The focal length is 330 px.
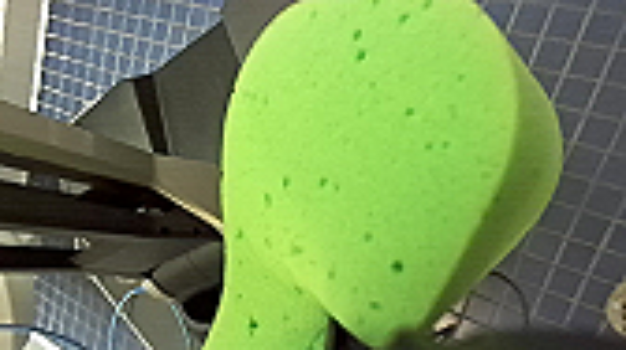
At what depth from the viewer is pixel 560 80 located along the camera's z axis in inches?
21.45

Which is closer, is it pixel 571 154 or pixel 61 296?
pixel 571 154

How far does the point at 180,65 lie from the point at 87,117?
0.624 ft

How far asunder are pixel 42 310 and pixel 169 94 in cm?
101.2

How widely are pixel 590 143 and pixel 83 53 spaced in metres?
1.216

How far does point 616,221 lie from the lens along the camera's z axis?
54.1cm

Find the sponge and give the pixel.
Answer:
(374, 176)

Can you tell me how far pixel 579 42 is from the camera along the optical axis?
0.532 m

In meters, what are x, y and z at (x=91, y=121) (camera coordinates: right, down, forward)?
(-0.366, -0.098, 0.557)

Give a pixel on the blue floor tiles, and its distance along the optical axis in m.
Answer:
(91, 53), 0.918 m

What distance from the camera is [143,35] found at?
84.5 centimetres

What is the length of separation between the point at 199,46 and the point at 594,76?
2.129ft

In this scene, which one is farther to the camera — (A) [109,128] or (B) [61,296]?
(B) [61,296]

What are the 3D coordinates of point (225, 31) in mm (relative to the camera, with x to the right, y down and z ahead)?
(-122, -228, 505)

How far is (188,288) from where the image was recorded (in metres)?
0.374

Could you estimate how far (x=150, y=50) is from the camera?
84.1 centimetres

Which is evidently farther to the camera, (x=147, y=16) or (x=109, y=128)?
(x=147, y=16)

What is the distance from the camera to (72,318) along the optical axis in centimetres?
102.2

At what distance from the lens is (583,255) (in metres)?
0.561
